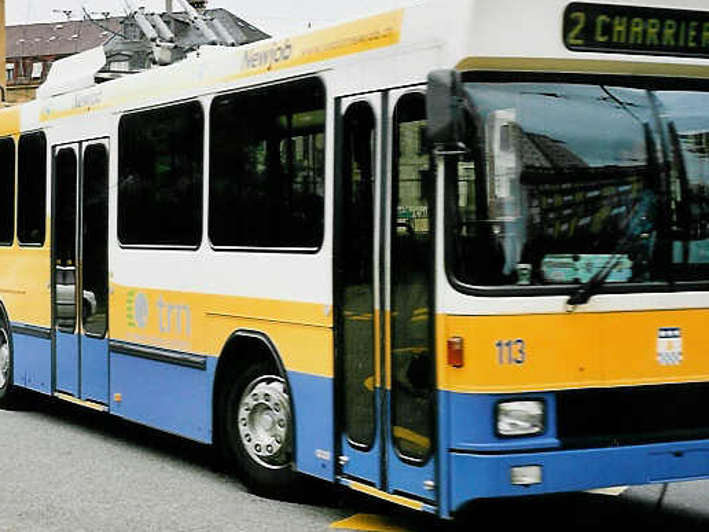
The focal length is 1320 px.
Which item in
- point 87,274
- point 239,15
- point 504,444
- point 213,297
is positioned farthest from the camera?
point 239,15

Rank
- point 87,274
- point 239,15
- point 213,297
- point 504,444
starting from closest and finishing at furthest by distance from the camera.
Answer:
point 504,444 → point 213,297 → point 87,274 → point 239,15

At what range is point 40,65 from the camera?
47.8 m

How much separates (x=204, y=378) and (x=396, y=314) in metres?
2.50

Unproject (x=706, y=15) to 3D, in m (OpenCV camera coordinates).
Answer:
(1.88, -1.34, 7.15)

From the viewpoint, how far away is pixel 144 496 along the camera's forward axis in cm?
871

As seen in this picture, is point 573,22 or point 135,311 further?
point 135,311

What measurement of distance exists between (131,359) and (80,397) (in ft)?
3.97

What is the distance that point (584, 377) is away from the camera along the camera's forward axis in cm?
670

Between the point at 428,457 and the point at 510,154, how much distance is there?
159cm

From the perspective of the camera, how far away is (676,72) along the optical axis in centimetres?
709

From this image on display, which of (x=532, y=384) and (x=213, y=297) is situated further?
(x=213, y=297)

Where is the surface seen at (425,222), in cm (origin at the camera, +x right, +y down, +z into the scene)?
(36, -23, 685)

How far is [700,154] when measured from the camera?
7.08 metres

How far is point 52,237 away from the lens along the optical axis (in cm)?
1181

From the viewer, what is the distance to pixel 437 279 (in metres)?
6.69

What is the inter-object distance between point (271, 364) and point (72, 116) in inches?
161

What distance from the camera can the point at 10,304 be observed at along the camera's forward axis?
42.1ft

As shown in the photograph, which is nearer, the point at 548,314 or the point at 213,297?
the point at 548,314

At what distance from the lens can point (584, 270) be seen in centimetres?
674

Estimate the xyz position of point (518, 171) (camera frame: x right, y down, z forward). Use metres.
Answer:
(0.82, -0.47, 6.63)

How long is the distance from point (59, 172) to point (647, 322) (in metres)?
6.49

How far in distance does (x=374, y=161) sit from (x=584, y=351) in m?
1.59
